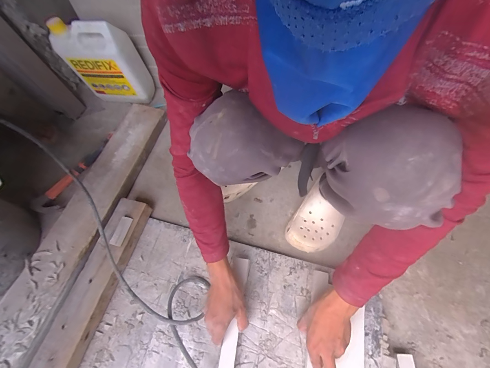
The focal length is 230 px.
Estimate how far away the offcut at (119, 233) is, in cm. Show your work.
Edges: (128, 216), (113, 245)
Actual span: about 8.3 cm
Span in the image = sqrt((128 - 113)^2 + (245 - 216)^2) = 33 px
Distance from the camera = focal length * actual span / span in the image = 230 * 8.3 / 33 = 57.8 cm
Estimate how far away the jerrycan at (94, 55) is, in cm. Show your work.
Edges: (58, 17), (139, 103)
Actual span: about 40.1 cm
Span in the image = sqrt((139 - 58)^2 + (103 - 17)^2) = 118 px
Distance from the camera = focal length * actual span / span in the image = 230 * 40.1 / 118 = 78.2 cm
